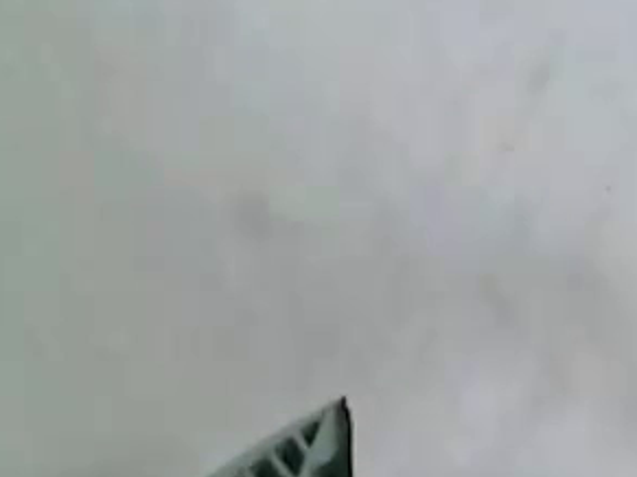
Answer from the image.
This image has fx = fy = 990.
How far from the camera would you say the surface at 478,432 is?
~156 mm
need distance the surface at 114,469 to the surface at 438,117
~79 mm
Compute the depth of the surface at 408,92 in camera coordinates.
~165 mm
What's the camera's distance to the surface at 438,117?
~164 mm
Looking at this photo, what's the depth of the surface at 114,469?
~166 mm
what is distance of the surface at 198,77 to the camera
~173 mm
